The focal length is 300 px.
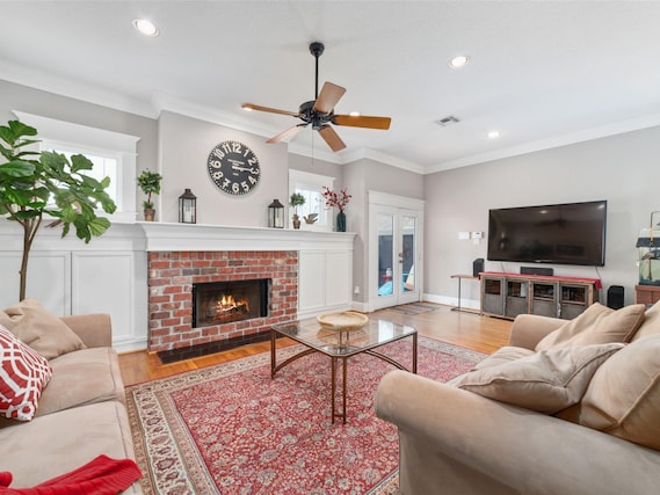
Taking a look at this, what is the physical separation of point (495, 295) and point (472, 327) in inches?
35.9

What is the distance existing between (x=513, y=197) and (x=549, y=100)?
1.83 meters

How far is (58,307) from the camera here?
8.48ft

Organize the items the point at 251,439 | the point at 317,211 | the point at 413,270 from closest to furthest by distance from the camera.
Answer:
the point at 251,439, the point at 317,211, the point at 413,270

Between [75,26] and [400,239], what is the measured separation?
4808mm

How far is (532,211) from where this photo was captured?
14.8ft

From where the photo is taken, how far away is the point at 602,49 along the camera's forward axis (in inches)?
96.8

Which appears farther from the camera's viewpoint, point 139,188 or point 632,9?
point 139,188

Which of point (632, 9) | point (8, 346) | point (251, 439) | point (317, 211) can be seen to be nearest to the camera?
point (8, 346)

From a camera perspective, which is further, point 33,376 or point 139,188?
point 139,188

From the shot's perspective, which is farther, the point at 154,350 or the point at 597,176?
the point at 597,176

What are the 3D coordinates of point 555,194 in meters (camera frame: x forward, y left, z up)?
(4.49, -3.25, 0.77)

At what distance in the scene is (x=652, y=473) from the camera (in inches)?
27.5

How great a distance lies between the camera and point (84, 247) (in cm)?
269

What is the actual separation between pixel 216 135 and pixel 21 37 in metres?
1.65

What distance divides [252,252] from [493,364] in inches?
111

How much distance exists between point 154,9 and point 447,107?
9.52ft

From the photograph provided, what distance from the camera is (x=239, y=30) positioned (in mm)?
2176

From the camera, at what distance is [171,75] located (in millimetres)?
2695

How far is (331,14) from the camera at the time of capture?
2038mm

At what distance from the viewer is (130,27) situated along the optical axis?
2.10 metres

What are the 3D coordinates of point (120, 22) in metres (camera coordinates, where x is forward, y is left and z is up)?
(2.05, 1.50, 1.60)

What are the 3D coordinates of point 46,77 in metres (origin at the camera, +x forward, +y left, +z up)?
(2.62, 2.60, 1.56)
